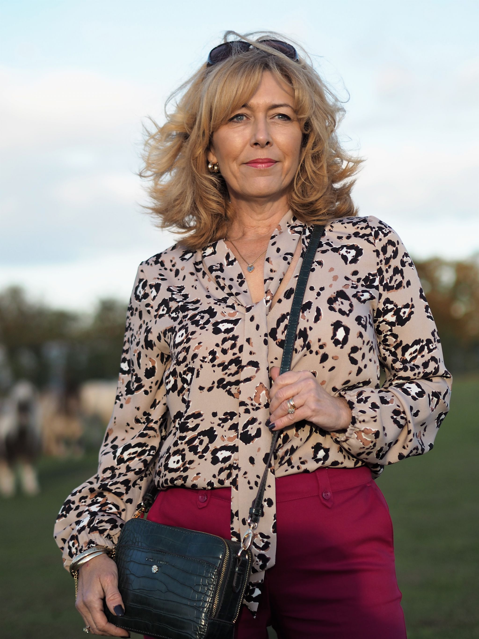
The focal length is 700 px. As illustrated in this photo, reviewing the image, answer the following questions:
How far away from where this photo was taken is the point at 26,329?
3788cm

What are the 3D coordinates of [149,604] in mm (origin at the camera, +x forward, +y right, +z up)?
(1929, -249, -788)

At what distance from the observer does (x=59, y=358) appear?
60.6ft

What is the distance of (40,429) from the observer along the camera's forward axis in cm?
1257

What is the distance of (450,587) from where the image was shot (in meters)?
5.77

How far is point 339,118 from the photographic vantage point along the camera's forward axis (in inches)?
110

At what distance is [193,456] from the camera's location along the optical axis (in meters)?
2.17

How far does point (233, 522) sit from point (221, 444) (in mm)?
235

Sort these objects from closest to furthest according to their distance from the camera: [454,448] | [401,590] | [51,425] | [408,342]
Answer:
[408,342] < [401,590] < [454,448] < [51,425]

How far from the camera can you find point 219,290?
2.41 m

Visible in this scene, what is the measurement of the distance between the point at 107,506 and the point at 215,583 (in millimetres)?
648

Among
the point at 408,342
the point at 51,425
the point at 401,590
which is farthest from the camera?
the point at 51,425

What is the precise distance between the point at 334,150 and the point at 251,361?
3.40 ft

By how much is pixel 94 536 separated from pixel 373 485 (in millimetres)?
905

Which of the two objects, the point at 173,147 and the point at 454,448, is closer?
the point at 173,147

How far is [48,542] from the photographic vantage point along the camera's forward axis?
848 cm

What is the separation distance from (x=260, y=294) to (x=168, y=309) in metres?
0.33

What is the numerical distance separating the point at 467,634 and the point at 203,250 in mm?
3635

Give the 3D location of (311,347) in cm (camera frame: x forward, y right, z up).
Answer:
(217, 23, -9)

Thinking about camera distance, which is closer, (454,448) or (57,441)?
(454,448)

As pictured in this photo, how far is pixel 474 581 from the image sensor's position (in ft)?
19.4

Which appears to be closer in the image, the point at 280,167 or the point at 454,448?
the point at 280,167

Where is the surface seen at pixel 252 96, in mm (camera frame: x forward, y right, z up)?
(2498, 47, 797)
